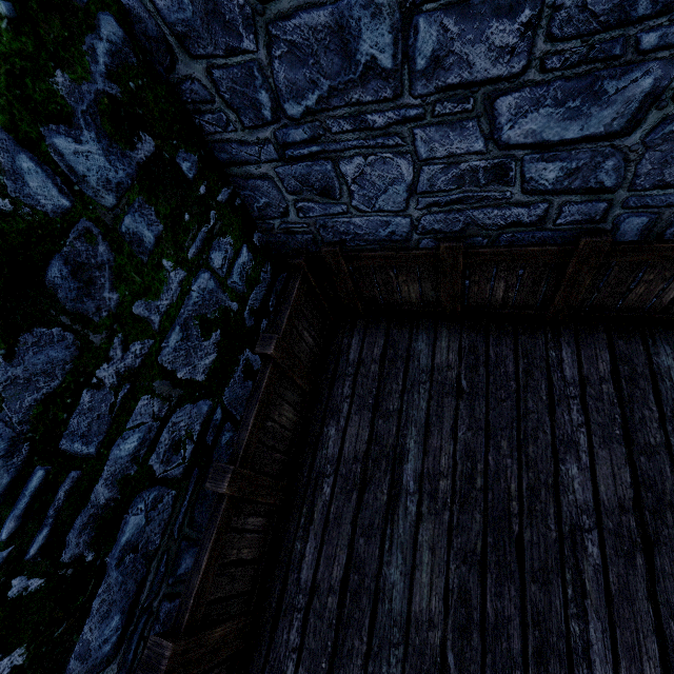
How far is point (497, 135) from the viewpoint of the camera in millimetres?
1923

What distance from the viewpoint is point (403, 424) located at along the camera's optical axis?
3.14 m

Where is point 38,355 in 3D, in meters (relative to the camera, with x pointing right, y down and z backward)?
(-1.32, 0.08, -1.49)

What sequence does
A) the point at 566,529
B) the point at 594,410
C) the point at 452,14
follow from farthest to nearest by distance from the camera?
1. the point at 594,410
2. the point at 566,529
3. the point at 452,14

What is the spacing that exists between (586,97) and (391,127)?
98 centimetres

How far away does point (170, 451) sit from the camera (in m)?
2.21

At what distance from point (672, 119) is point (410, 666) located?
3.60 m

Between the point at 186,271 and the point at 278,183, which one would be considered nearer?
the point at 186,271

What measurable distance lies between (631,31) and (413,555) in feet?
10.9

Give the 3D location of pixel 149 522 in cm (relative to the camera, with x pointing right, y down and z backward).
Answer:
(-116, 115, -208)

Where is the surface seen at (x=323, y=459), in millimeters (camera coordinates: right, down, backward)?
(-124, 1158, -3180)

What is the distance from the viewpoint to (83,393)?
5.50ft

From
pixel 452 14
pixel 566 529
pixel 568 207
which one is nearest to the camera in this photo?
pixel 452 14

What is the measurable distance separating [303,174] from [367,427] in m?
2.25

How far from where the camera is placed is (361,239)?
113 inches

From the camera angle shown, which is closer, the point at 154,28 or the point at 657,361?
the point at 154,28

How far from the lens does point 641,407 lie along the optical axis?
270cm

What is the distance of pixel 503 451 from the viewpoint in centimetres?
280

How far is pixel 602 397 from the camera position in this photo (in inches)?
110

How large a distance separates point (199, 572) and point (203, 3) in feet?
10.3

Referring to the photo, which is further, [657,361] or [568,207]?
[657,361]

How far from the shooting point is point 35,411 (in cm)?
149

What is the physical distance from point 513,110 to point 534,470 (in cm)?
252
